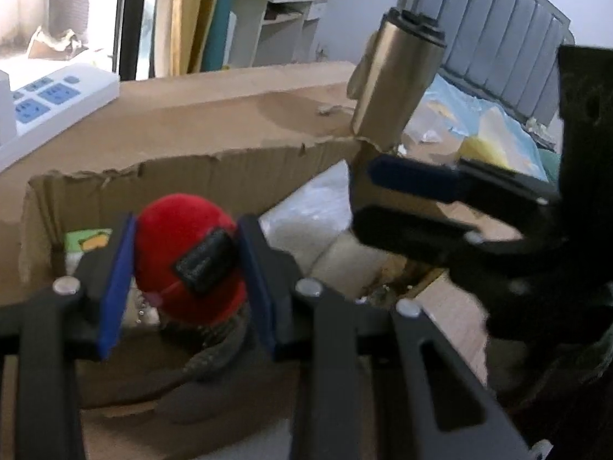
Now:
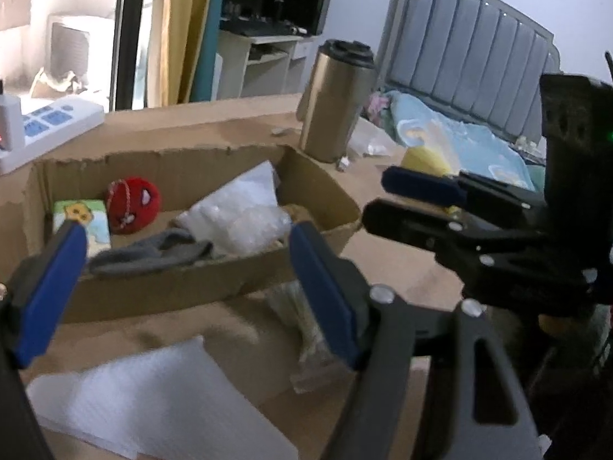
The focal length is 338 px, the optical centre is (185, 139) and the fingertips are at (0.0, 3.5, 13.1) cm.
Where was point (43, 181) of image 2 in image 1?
[46, 205]
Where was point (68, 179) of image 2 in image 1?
[83, 199]
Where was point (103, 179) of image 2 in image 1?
[135, 196]
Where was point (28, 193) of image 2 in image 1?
[24, 220]
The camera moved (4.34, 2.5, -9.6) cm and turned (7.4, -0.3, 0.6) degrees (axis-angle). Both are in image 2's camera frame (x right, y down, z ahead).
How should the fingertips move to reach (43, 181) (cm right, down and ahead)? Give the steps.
In image 1: (46, 205)
Lens distortion: small
Corrected for the turn = (46, 205) rotated by (-7.4, 0.3, -0.6) degrees = (44, 253)
Disparity in y = 253 - 181 = 72 px
Pixels from centre = 253 - 139 = 114 px
Depth = (focal length * move down - pixels from centre * move ahead) / disparity = (338 * 2.5 - 114 * (-9.6)) / 72 = (845 - (-1094.4)) / 72 = 1939.4 / 72 = 26.9 cm
Right of the camera ≈ -12.1 cm
Down from the camera ≈ 3.6 cm
Offset = (right, down, depth) - fingertips = (-12.1, 3.6, 26.9) - (0.0, 3.5, 13.1) = (-12.1, 0.1, 13.8) cm
Between the fingers? no
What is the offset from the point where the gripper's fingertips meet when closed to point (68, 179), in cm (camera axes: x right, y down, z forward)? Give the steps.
In image 1: (83, 199)
Lens distortion: small
Corrected for the turn = (83, 199) rotated by (-7.4, 0.3, -0.6) degrees = (83, 246)
Disparity in y = 246 - 179 = 67 px
Pixels from centre = 246 - 139 = 107 px
Depth = (focal length * move down - pixels from centre * move ahead) / disparity = (338 * 2.5 - 107 * (-9.6)) / 67 = (845 - (-1027.2)) / 67 = 1872.2 / 67 = 27.9 cm
Right of the camera ≈ -10.1 cm
Down from the camera ≈ 3.5 cm
Offset = (right, down, depth) - fingertips = (-10.1, 3.5, 27.9) - (0.0, 3.5, 13.1) = (-10.1, 0.0, 14.8) cm
Between the fingers? no
